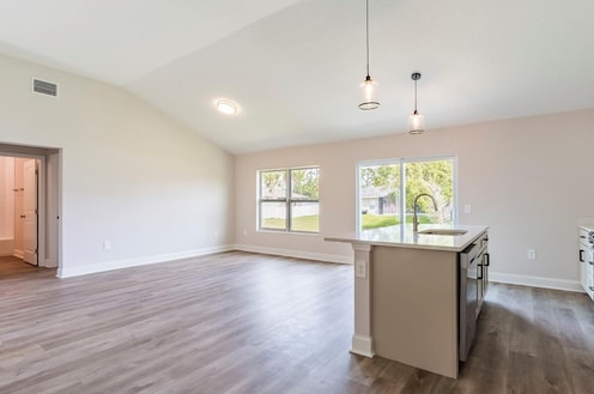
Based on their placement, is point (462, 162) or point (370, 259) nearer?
point (370, 259)

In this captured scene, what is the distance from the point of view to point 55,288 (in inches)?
177

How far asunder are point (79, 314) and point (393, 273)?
129 inches

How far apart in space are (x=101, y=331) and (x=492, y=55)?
4828mm

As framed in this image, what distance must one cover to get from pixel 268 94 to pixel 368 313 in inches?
147

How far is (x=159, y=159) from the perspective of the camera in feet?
21.2

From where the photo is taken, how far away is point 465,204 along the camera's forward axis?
16.3ft

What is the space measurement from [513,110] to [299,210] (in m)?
4.20

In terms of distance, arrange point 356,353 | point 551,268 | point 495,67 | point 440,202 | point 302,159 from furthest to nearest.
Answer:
1. point 302,159
2. point 440,202
3. point 551,268
4. point 495,67
5. point 356,353

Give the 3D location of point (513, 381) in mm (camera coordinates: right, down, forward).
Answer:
(1439, 1229, 2147)

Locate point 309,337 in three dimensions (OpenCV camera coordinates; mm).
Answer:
(112, 1247, 2870)

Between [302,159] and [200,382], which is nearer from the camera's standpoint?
[200,382]

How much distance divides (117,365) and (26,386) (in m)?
0.52

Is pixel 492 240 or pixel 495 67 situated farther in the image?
pixel 492 240

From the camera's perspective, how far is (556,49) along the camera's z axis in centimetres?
332

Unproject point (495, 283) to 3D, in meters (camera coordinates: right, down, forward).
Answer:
(2.85, 1.24, 4.66)

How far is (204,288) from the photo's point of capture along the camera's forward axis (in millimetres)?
4497

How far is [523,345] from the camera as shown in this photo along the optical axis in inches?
106

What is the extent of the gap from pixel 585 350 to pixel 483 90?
3.00 m

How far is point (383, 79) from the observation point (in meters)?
4.17

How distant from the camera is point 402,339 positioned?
2.40 meters

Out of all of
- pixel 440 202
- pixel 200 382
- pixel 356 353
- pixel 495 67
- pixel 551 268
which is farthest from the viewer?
pixel 440 202

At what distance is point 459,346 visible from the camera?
7.24 ft
